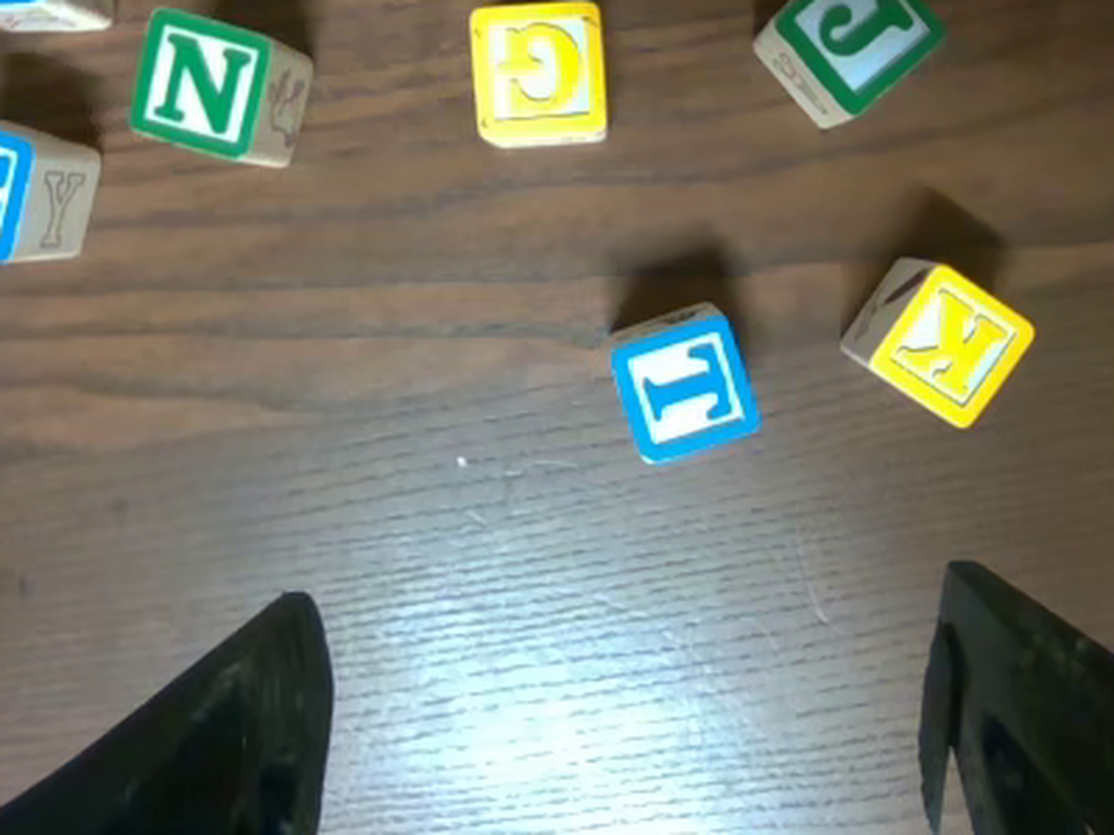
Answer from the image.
The camera's distance to the yellow cube seen at (540, 40) comes out to 0.209 meters.
For the yellow cube seen at (540, 40), the width is 0.030 meters.
Measured from the camera, the block seen at (855, 29) is 0.208 meters away.
Width-wise, the blue-faced cube seen at (677, 356) comes in at 0.030 meters.
Relative to the camera, the blue-faced cube seen at (677, 356) sits at a depth of 0.217 meters.
